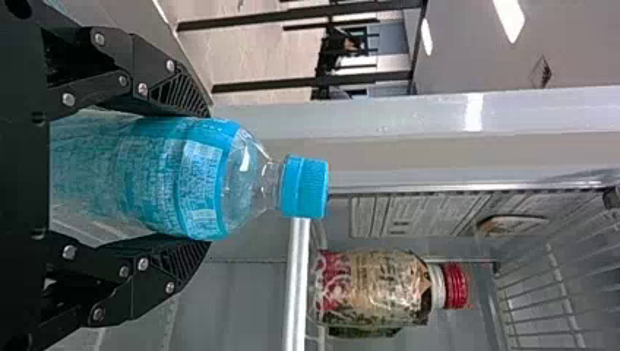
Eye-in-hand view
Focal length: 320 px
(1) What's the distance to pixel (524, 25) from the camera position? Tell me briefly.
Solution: Along the camera's viewing axis, pixel (524, 25) is 282.1cm out.
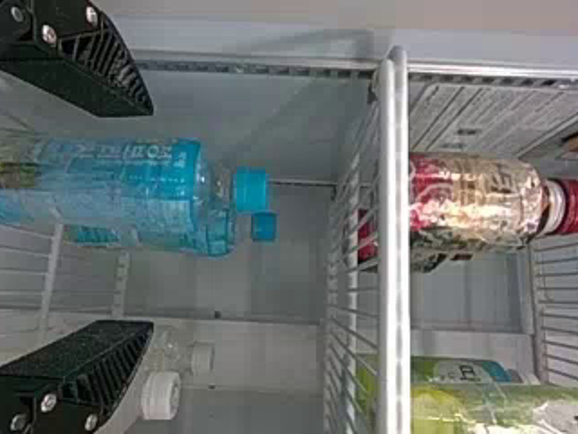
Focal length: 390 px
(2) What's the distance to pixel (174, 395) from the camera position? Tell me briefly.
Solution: Along the camera's viewing axis, pixel (174, 395) is 26.8cm out.
